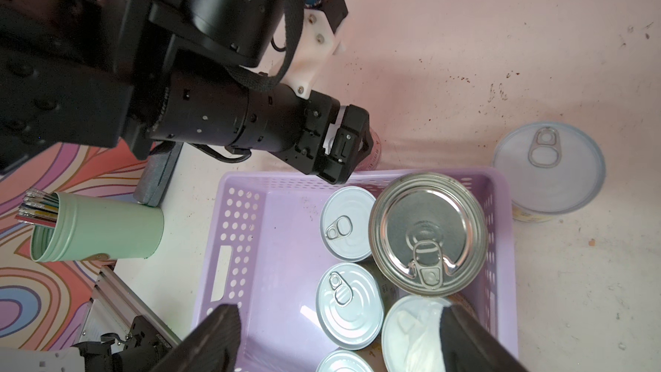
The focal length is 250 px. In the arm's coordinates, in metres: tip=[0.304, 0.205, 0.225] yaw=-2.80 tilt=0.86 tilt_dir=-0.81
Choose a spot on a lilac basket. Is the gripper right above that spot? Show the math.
Lilac basket: at (268, 257)
Going straight down, the gripper lands at: (406, 291)
Gap right in the image ≈ -0.236 m
Gap up in the image ≈ 0.025 m
Image right, in the arm's axes = (cos(yaw), sin(yaw)) = (cos(-2.80), sin(-2.80)) = (-0.942, -0.335)
Image up, in the arm's axes = (-sin(yaw), cos(yaw)) = (0.335, -0.942)
Move = gap right × image right + gap up × image up = -0.236 × (-0.942, -0.335) + 0.025 × (0.335, -0.942) = (0.231, 0.056) m
New position = tip + move = (0.304, 0.205) + (0.231, 0.056) = (0.535, 0.261) m
Length of the move = √(0.231² + 0.056²) = 0.238 m
Lined up (within 0.02 m)? 0.238 ≥ 0.02, so no
